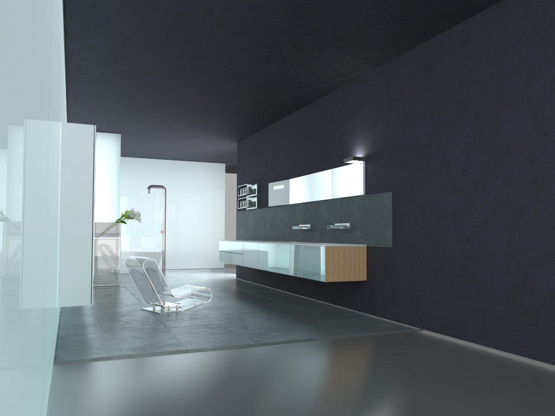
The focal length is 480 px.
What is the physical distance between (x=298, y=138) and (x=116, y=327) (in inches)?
210

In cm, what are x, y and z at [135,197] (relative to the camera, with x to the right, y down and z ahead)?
(-476, -70, 1608)

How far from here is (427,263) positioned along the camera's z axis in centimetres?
622

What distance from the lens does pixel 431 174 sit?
6.19 metres

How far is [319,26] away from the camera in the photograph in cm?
589

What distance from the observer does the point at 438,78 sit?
609 centimetres

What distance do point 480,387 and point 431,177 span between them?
9.61 feet

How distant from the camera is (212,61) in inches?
279

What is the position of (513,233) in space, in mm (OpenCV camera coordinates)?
(2465, 154, 5019)

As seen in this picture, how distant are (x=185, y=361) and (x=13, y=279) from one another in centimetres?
376

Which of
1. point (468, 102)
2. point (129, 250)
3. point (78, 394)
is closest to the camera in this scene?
point (78, 394)

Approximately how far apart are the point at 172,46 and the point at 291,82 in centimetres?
226

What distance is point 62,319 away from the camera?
22.6ft

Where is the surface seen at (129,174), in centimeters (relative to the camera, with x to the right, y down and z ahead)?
(-494, -146, 1602)

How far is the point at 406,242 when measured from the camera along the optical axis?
661 cm

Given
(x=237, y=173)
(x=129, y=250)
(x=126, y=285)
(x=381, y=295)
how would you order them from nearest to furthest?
1. (x=381, y=295)
2. (x=126, y=285)
3. (x=237, y=173)
4. (x=129, y=250)

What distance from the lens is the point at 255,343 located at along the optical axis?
5461 millimetres

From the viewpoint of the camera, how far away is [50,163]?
321 centimetres

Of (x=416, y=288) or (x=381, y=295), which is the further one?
(x=381, y=295)

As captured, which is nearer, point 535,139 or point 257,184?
point 535,139

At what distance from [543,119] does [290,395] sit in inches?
141

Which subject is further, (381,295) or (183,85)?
(183,85)

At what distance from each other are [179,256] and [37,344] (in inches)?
573
